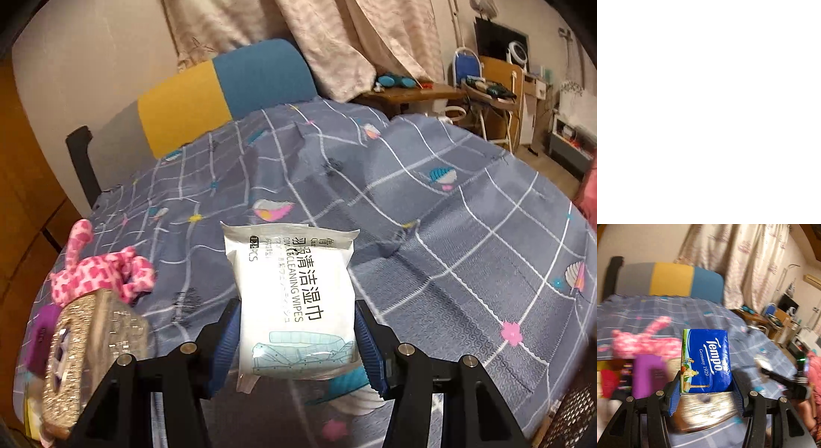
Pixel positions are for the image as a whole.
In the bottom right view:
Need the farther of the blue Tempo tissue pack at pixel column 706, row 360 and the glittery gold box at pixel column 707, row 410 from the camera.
The glittery gold box
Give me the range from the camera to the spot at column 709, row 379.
0.092 meters
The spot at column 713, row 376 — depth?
0.094 meters
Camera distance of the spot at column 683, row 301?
0.842 meters
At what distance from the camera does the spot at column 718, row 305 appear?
0.977 meters
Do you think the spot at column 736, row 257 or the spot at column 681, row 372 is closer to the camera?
The spot at column 681, row 372
